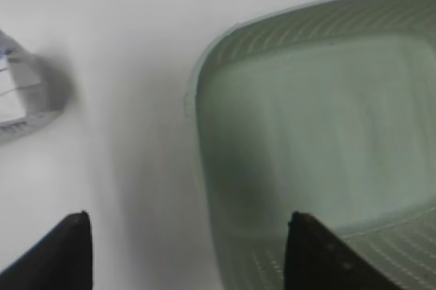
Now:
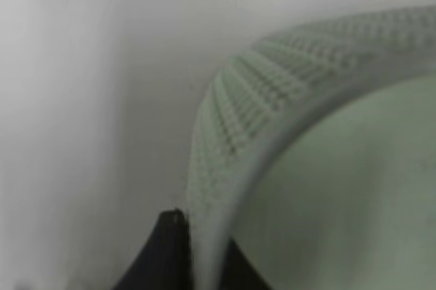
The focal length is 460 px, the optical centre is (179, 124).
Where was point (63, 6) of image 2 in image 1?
[117, 279]
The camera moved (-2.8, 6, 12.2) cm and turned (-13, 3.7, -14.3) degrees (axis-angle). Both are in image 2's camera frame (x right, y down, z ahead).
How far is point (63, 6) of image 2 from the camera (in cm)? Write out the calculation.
Same point in image 1: (117, 279)
Lens distortion: small
With the camera's turn undone = (117, 279) rotated by (13, -3.7, 14.3) degrees = (67, 149)
Disparity in y = 149 − 6 = 143 px
Pixels from centre = 149 − 124 = 25 px
Depth = (focal length × move down − pixels from centre × move ahead) / disparity = (460 × 6 − 25 × 12.2) / 143 = (2760 − 305) / 143 = 2455 / 143 = 17.2 cm
